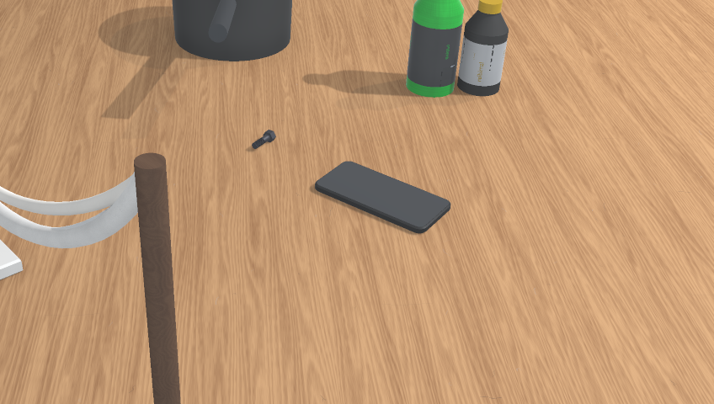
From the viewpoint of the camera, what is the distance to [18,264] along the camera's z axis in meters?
0.879

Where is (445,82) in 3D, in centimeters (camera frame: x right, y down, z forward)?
(11.6, -15.6, 123.0)

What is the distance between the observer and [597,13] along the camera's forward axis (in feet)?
4.972

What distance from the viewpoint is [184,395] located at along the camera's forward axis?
769mm

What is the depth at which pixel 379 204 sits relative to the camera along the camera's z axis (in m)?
1.003

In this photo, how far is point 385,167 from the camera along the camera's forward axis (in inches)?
42.61

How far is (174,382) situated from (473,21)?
2.528ft

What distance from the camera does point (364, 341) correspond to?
0.836 m

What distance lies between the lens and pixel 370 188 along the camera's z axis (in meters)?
1.030

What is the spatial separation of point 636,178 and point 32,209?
0.713m

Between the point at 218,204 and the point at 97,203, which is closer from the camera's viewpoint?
the point at 97,203

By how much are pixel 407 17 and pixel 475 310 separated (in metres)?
0.696

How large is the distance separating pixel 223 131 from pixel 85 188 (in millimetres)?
191

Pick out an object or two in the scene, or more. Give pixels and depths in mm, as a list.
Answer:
- bolt (265, 138): 1104 mm
- bottle (483, 50): 1212 mm
- phone (383, 196): 1017 mm

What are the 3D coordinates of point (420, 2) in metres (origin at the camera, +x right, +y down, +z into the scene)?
(0.080, -0.251, 1.187)

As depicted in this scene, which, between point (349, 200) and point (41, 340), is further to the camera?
point (349, 200)

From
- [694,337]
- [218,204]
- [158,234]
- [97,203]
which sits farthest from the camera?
[218,204]

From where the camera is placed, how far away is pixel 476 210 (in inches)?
40.15
